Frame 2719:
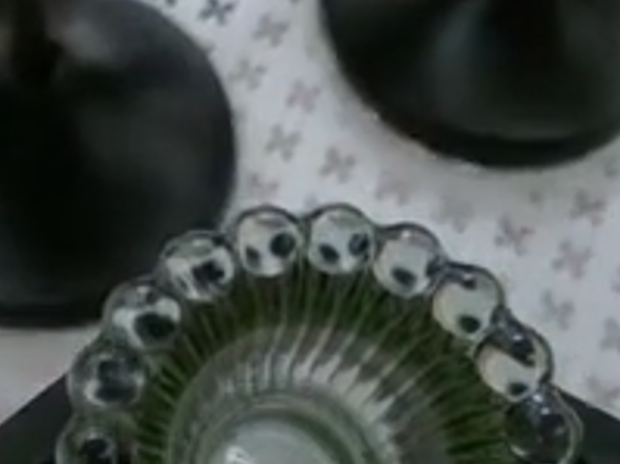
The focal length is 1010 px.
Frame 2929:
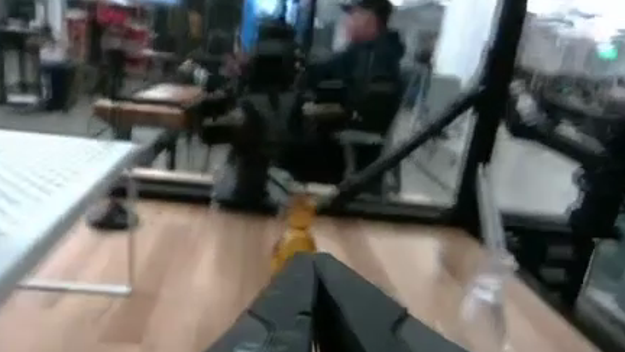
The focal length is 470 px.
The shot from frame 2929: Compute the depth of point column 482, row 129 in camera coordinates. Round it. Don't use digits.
Eighty-three centimetres
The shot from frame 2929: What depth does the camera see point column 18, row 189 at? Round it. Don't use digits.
Twenty-eight centimetres
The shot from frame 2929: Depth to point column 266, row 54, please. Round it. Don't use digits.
Fifty-nine centimetres
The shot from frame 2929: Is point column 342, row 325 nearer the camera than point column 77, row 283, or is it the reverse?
Point column 342, row 325
